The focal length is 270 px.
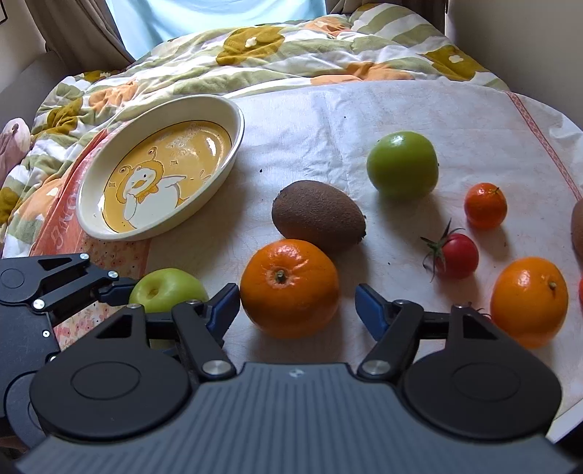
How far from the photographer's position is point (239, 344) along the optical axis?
0.536ft

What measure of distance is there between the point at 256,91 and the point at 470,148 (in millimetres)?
563

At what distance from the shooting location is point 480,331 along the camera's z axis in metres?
0.069

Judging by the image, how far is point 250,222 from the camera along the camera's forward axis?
8.46 inches

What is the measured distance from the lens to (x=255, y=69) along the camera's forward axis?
0.715 meters

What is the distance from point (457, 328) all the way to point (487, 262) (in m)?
0.137

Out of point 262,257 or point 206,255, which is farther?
point 206,255

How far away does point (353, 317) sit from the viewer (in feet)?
0.539

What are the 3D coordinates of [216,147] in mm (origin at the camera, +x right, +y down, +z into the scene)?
(-79, -78, 263)

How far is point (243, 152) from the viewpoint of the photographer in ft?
0.860

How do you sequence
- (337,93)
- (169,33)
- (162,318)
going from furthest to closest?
(169,33)
(337,93)
(162,318)

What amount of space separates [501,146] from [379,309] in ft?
0.869

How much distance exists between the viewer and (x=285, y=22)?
3.307ft

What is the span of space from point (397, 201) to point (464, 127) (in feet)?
0.489

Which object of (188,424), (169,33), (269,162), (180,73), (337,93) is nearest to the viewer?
(188,424)

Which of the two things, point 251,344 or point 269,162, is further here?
point 269,162

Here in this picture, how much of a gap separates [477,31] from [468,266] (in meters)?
1.255

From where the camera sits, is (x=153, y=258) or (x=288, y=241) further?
(x=153, y=258)

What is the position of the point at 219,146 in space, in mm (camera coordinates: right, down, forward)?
(-77, -80, 264)

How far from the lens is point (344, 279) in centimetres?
18.0

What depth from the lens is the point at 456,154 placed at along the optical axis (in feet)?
0.752

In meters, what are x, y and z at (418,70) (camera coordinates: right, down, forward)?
(0.346, -0.429, 0.611)

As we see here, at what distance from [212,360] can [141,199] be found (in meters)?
0.232
